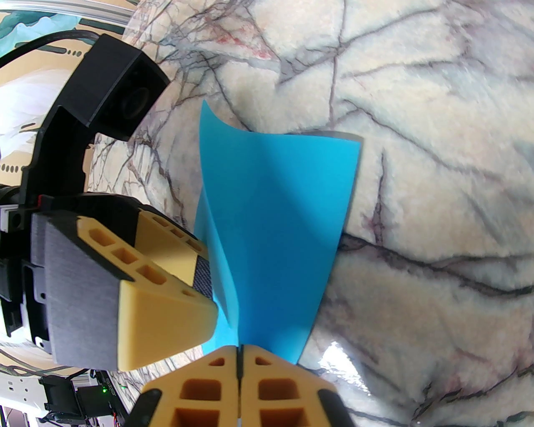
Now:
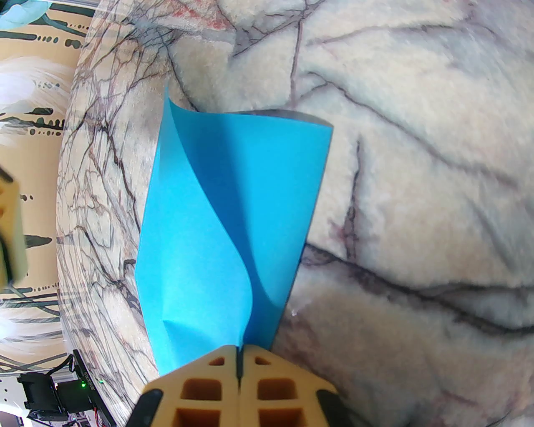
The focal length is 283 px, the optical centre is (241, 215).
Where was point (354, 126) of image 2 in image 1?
[379, 142]
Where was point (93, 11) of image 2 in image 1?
[123, 28]
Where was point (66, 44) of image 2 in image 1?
hidden
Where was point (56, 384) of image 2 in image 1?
[76, 388]
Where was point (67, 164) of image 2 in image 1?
[101, 176]
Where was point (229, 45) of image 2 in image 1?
[275, 73]
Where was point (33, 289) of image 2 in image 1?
hidden
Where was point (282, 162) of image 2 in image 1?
[324, 170]
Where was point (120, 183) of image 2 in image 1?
[166, 192]
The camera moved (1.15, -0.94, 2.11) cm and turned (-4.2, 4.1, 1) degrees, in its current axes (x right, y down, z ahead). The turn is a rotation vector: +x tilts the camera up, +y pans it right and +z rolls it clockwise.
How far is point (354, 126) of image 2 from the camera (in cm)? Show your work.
In image 1: (379, 142)
Lens distortion: too large to triangulate
Depth by eye ≈ 6.6 cm
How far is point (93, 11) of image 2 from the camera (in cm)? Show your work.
In image 1: (123, 28)
Lens distortion: too large to triangulate
Depth by eye ≈ 44.0 cm
